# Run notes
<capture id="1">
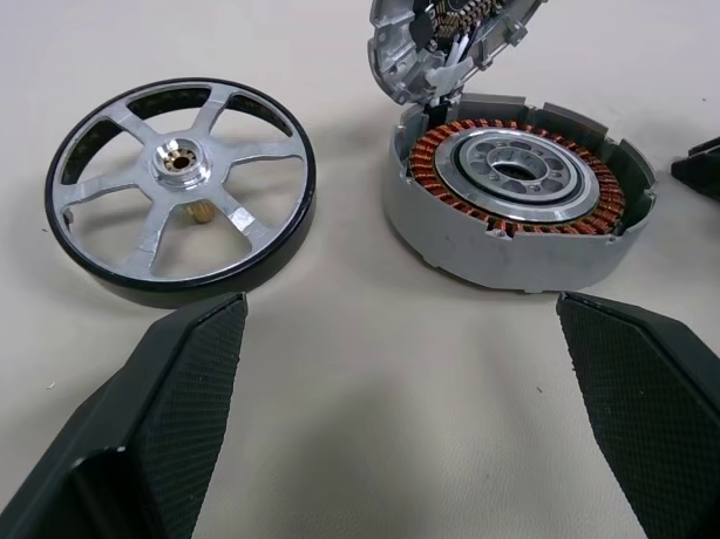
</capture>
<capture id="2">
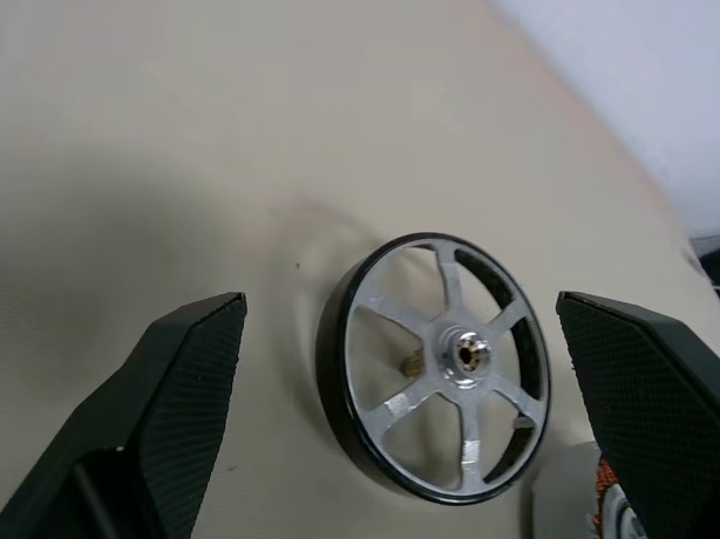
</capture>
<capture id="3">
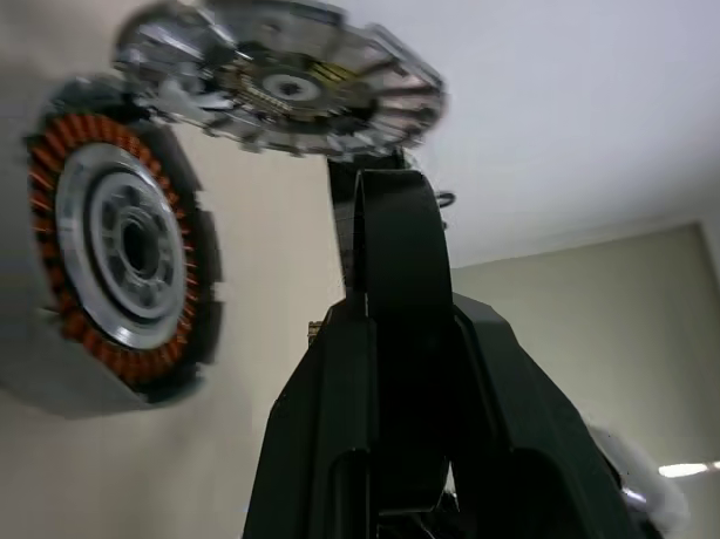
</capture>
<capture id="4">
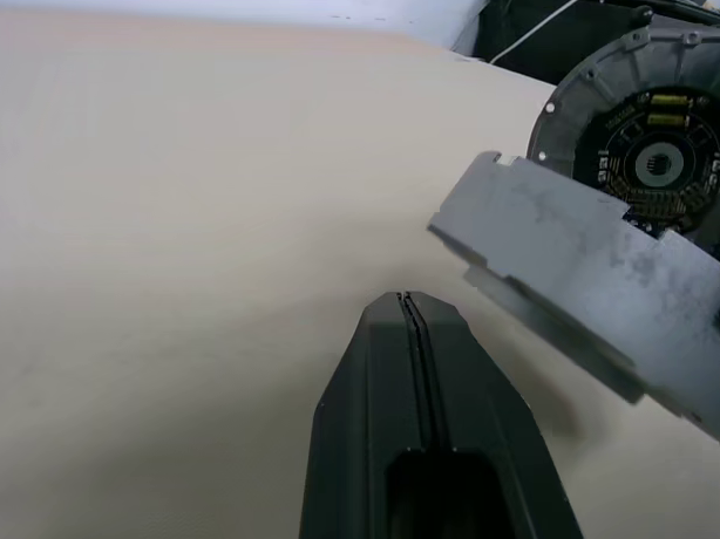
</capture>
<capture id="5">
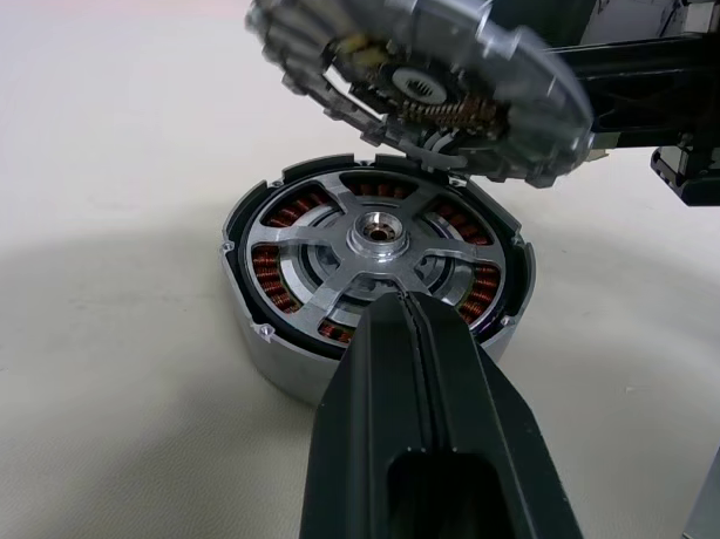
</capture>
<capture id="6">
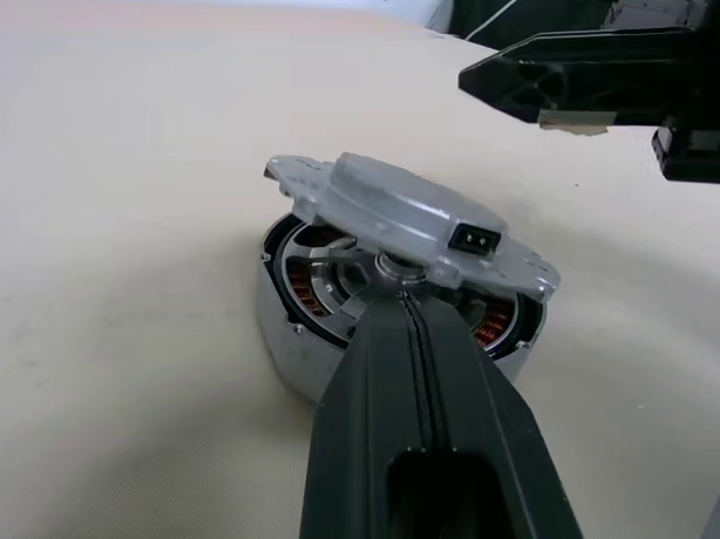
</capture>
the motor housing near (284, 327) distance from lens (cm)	12
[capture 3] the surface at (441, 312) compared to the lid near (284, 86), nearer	surface at (441, 312)
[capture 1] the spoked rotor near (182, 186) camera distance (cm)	14
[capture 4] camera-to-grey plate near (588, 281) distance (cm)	10
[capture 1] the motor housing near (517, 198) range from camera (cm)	15
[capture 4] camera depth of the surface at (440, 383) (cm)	7
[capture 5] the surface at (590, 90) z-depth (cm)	10
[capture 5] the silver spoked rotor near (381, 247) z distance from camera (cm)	13
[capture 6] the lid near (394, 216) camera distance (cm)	12
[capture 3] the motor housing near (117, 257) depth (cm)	12
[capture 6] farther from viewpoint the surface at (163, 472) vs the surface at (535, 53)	surface at (535, 53)
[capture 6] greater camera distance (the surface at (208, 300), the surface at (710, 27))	surface at (208, 300)
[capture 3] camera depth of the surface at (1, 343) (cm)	9
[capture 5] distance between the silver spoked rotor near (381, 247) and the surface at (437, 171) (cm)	4
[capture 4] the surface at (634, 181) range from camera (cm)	14
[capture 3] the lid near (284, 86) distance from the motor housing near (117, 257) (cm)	7
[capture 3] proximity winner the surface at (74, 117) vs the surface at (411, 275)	surface at (411, 275)
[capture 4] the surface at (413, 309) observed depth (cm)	8
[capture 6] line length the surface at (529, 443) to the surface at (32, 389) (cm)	13
